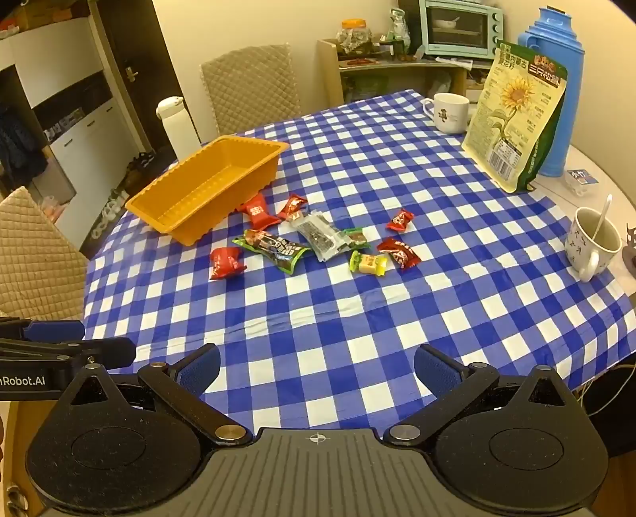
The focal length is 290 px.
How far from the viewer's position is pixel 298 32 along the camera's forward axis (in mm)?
1096

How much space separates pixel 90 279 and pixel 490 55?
1729mm

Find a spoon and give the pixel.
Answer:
(604,214)

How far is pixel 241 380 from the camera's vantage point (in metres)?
0.299

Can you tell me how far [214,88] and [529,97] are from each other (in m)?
1.286

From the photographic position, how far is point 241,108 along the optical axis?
4.023 ft

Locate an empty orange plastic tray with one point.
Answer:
[210,187]

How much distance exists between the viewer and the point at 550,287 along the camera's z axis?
0.982 feet

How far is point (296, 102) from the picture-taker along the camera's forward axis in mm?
1248

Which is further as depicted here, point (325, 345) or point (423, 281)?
point (423, 281)

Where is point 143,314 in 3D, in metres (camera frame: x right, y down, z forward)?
(-0.253, 0.057, 0.380)

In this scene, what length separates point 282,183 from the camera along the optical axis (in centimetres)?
52.9

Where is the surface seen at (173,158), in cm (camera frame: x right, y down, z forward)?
(-146.0, -118.9, 261.7)

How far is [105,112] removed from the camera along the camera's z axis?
2019mm

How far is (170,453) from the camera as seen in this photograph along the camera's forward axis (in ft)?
0.151

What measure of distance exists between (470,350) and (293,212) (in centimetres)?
31.7

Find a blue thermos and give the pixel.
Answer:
(570, 105)

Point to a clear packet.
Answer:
(320, 234)

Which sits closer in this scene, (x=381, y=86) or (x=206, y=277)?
(x=206, y=277)

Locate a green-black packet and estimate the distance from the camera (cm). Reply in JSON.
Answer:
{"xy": [274, 248], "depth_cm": 39.2}

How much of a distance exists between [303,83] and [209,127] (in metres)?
0.563

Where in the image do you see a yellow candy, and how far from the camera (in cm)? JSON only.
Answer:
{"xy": [367, 264], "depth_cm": 36.0}

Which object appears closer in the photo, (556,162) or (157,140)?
(556,162)
